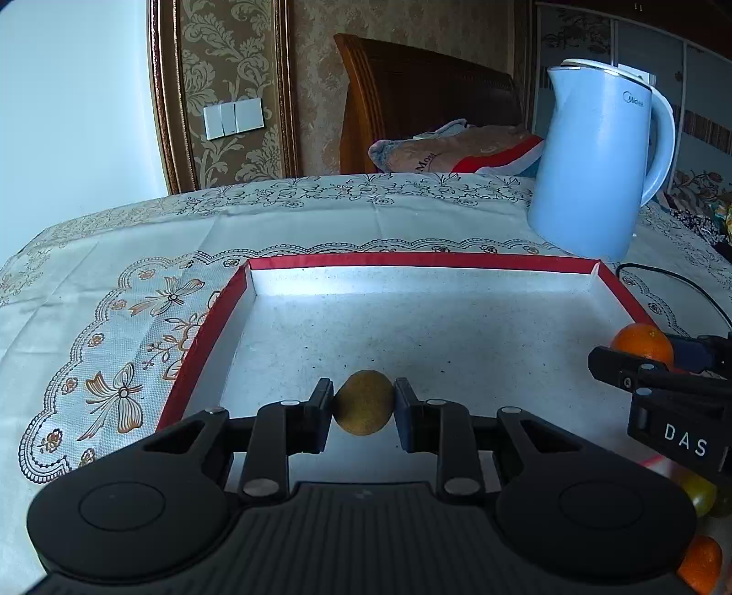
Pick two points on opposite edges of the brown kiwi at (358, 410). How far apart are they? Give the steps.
True size ≈ 2.9 cm
Edges: (343, 429), (386, 377)
Apparent size = √((386 - 343)² + (429 - 377)²) = 67 px
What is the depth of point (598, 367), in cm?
15.4
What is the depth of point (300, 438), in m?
0.102
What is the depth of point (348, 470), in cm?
16.2
